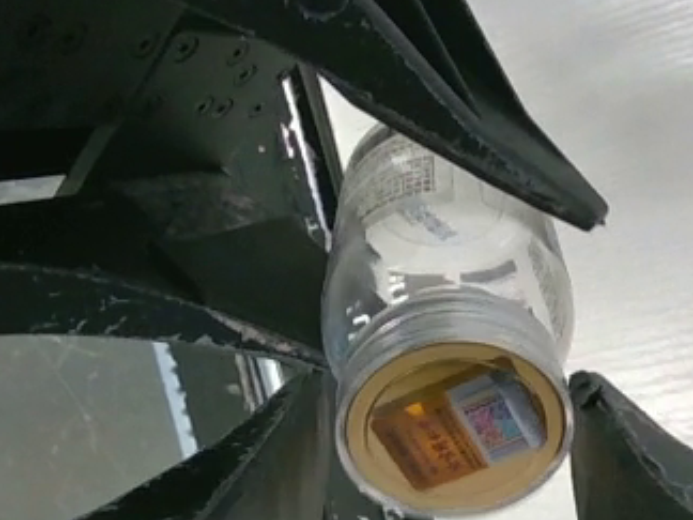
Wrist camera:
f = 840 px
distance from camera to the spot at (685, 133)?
That's 27.7 cm.
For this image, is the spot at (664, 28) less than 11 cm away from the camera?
no
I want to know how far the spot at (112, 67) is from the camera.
Looks like 15.3 cm.
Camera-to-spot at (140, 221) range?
Maybe 17.9 cm.
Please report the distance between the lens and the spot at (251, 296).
Approximately 17.9 cm.
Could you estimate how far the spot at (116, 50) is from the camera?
Around 15.0 cm.
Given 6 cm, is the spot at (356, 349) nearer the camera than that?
no
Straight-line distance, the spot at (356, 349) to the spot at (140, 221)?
That's roughly 6.4 cm.
